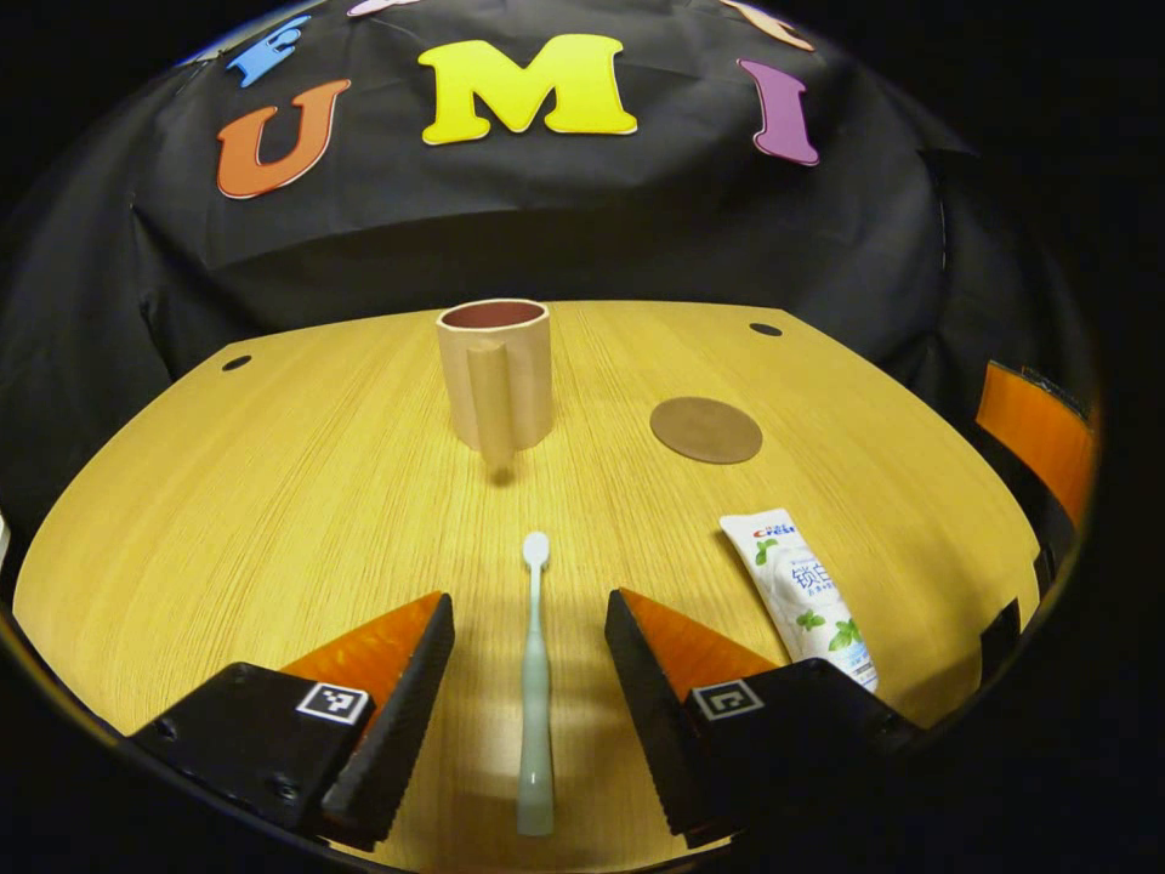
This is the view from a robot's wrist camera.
Turn the image a quarter turn anticlockwise: which of the cup or the toothpaste tube is then nearer the right-hand edge?
the toothpaste tube
Turn the picture a quarter turn counterclockwise: would the toothpaste tube be below or above the cup?
above
For a person standing where the camera is and facing the same way, which hand, left or right, is nearer to the toothpaste tube?
right
